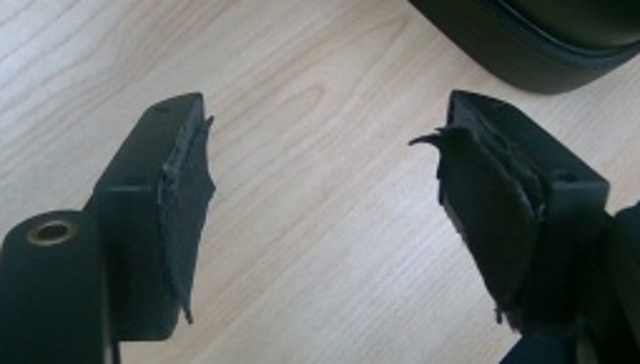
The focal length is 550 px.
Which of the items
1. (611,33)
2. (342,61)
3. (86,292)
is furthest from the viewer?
(342,61)

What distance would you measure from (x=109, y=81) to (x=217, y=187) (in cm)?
5.7

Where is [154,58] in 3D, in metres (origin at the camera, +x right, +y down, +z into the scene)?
(-0.064, -0.047, 0.202)

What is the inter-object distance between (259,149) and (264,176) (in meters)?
0.011

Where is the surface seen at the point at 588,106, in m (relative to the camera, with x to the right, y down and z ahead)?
(0.116, -0.033, 0.241)

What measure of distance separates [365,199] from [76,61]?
0.400 ft

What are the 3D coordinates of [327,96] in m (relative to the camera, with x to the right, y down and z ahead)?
(0.003, -0.034, 0.216)

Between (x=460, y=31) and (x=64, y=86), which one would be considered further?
(x=460, y=31)

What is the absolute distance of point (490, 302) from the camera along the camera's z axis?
0.729 feet

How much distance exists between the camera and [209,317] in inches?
7.81

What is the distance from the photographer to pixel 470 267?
22.2 cm

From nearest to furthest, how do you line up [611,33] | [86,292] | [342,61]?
[86,292] < [611,33] < [342,61]

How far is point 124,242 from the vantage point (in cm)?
7.8

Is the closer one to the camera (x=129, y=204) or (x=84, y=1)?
(x=129, y=204)

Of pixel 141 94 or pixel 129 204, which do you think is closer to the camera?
pixel 129 204

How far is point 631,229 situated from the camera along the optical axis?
0.074m

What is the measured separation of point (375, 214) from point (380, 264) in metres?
0.019

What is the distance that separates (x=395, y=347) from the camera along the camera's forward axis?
0.213m

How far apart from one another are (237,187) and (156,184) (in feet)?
0.418

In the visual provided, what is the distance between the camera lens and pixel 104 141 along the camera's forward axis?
0.195 m

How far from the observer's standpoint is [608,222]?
3.10 inches

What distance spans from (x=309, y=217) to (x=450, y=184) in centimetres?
10.0

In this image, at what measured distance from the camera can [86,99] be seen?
0.641 feet
